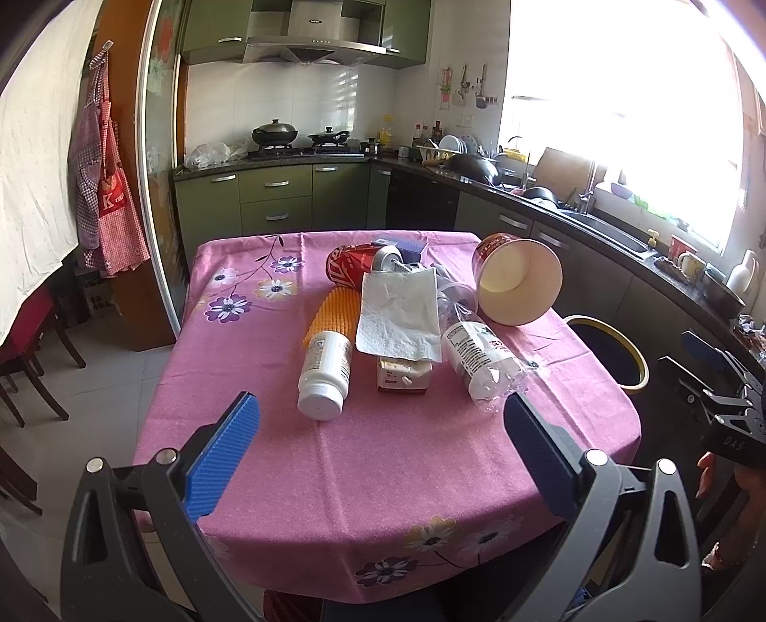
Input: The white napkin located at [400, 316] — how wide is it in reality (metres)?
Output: About 0.089 metres across.
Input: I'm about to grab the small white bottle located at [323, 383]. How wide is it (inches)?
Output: About 1.7 inches.
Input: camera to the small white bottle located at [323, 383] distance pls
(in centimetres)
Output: 25.0 centimetres from the camera.
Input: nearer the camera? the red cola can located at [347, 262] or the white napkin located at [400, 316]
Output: The white napkin.
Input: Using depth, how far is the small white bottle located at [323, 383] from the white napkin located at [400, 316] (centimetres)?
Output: They're about 12.8 centimetres apart.
